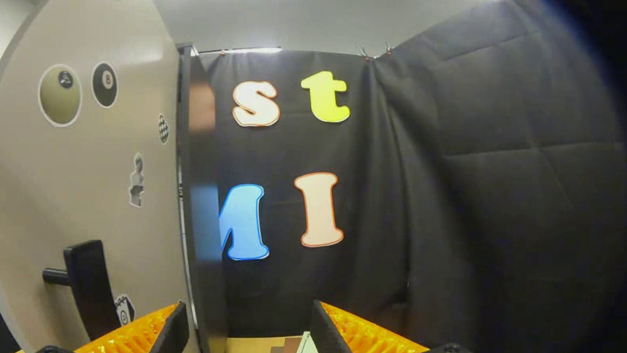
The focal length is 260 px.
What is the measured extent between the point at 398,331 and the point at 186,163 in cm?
97.5

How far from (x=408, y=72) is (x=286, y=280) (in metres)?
1.08

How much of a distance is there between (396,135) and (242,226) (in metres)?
0.73

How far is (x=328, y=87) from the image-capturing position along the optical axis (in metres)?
1.10

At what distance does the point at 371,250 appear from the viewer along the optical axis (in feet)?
3.17

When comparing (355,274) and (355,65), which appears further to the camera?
(355,65)

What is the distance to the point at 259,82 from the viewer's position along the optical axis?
1001 mm

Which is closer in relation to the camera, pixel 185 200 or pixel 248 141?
pixel 185 200

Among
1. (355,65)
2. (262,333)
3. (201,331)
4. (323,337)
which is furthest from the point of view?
(355,65)

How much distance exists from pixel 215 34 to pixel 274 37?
1.065 feet

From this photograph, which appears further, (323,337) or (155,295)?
(155,295)

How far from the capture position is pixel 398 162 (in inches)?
38.74

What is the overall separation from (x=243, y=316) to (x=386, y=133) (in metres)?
1.02

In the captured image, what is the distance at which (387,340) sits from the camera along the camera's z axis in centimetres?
9.2

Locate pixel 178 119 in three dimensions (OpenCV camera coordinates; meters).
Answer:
(-0.223, -0.117, 0.381)

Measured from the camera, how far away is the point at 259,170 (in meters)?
0.92

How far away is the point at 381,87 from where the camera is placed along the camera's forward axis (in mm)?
1109

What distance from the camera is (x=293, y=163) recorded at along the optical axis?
96.8 cm

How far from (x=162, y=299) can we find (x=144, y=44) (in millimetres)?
392

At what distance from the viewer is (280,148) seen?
0.96m

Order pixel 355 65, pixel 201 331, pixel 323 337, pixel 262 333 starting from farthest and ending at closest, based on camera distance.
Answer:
pixel 355 65
pixel 262 333
pixel 201 331
pixel 323 337

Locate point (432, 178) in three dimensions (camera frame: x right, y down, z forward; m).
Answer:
(0.431, -0.002, 0.837)

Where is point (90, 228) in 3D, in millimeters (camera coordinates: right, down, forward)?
(-169, 43, 135)
